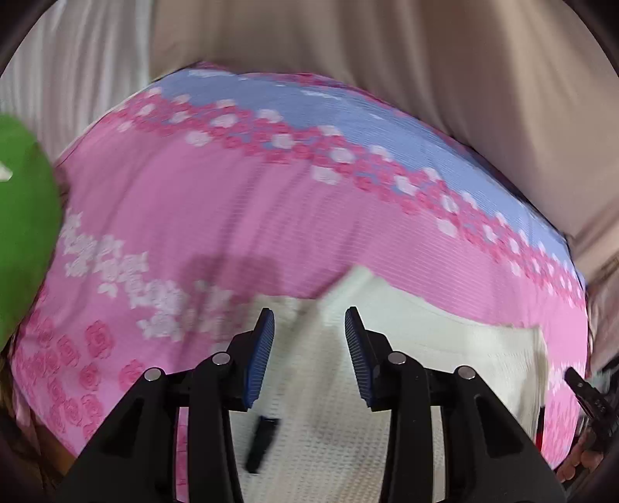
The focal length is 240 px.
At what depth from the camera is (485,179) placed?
413mm

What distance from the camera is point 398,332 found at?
0.19 meters

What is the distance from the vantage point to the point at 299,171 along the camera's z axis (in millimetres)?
290

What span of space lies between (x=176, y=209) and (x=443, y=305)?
0.33 m

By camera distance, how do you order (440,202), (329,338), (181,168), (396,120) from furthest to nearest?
(396,120) > (440,202) > (181,168) > (329,338)

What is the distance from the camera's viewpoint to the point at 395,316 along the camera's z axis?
0.647ft

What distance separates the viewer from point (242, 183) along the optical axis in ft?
0.86

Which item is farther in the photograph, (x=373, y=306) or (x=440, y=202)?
(x=440, y=202)

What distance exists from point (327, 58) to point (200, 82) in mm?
270

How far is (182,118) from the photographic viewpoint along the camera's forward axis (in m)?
0.30

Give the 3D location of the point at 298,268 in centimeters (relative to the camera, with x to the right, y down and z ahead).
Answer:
(-1.0, 1.5, 22.7)

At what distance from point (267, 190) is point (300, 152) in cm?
8.6

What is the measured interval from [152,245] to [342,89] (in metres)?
0.50

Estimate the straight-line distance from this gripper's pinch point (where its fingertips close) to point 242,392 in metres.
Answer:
0.07

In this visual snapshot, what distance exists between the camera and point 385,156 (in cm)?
34.8

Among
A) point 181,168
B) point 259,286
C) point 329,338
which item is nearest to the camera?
point 329,338

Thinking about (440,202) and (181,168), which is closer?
(181,168)

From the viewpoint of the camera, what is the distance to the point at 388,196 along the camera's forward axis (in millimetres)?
305

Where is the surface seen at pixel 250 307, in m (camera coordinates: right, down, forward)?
(-0.051, 0.047, 0.200)

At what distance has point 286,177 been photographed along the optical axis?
11.04 inches

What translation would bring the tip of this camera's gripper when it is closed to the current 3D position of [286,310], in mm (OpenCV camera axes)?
(-18, 14, 69)

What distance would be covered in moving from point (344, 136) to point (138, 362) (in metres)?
0.40

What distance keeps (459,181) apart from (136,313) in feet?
1.73

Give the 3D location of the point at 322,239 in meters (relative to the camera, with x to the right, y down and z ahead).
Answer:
(0.015, -0.015, 0.249)

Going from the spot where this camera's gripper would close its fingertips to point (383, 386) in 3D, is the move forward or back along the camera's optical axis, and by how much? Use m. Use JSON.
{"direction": "back", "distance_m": 0.064}

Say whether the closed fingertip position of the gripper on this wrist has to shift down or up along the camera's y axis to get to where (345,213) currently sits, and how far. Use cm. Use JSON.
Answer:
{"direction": "up", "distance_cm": 8.2}

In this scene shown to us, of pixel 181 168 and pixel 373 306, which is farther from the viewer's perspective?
pixel 181 168
